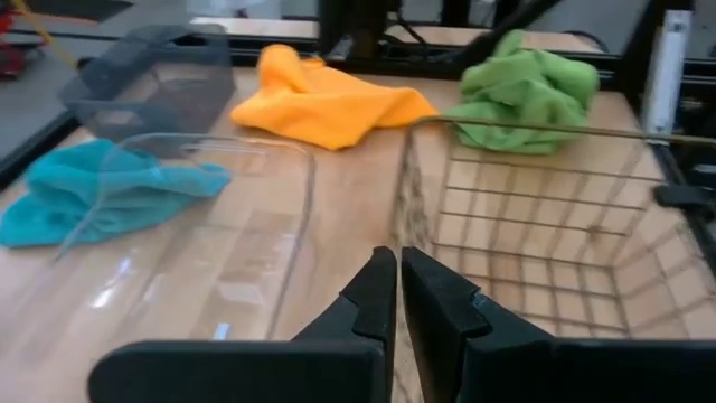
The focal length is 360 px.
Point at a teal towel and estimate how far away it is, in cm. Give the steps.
Pixel: (148, 189)
Endpoints: (111, 142), (116, 235)
Size in the image = √((116 - 111)² + (235 - 142)²) = 93 px
True size ≈ 9.5 cm
Distance = focal length × true size / size in the image = 360 × 9.5 / 93 = 36.8 cm
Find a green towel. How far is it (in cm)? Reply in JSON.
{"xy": [530, 87], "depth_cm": 36.7}
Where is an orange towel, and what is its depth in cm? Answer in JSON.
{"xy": [314, 105], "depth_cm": 42.2}
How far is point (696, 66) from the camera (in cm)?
48.6
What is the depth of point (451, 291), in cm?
7.5
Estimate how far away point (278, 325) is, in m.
0.296
